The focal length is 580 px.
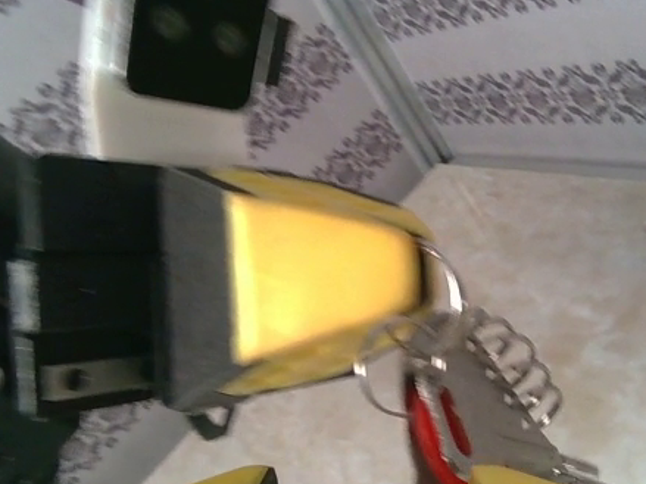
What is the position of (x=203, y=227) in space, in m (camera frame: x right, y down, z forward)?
(-0.026, -0.003, 0.130)

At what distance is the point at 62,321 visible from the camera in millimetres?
148

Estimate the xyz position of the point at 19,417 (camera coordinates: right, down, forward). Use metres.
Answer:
(-0.112, 0.065, 0.219)

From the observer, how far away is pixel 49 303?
5.78 inches

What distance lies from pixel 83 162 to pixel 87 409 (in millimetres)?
65

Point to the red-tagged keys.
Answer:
[430, 425]

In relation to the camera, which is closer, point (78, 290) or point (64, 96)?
point (78, 290)

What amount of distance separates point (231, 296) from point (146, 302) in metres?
0.050

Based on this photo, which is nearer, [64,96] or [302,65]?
[64,96]

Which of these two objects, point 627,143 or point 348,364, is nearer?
point 348,364

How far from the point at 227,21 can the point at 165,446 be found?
66.5cm

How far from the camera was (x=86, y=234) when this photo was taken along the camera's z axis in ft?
0.493

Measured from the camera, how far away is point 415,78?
774mm

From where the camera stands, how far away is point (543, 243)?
558mm

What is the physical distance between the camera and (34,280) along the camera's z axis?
0.477 feet

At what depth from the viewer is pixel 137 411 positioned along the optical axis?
70.8 cm

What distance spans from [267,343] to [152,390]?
0.220ft

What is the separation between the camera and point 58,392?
0.500 feet
